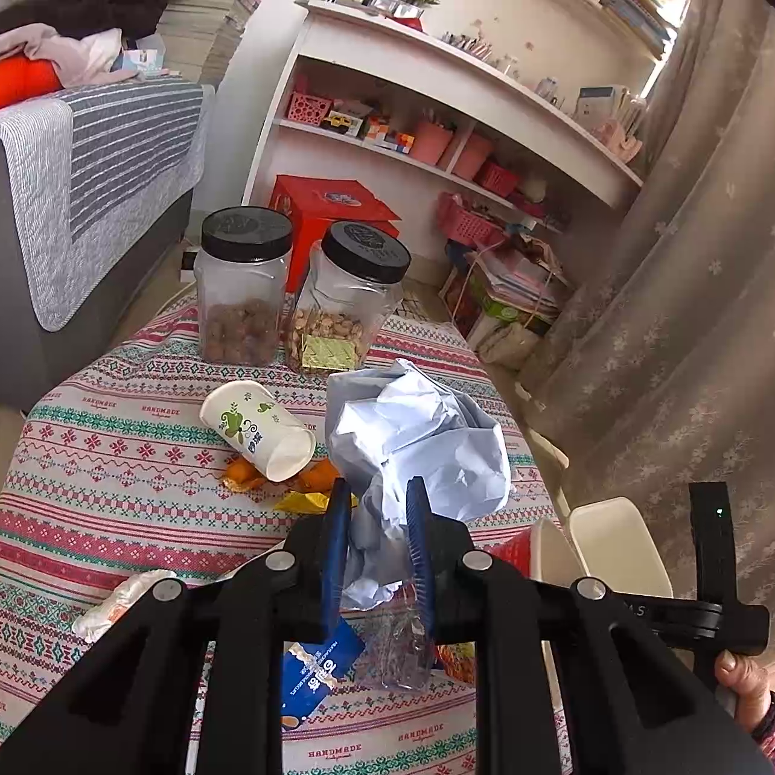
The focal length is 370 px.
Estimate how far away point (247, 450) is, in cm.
27.6
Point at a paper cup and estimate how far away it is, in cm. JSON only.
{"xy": [240, 410], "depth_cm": 28.4}
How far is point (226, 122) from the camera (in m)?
0.783
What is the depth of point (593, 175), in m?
0.696
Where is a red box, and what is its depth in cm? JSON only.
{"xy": [314, 203], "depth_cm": 80.0}
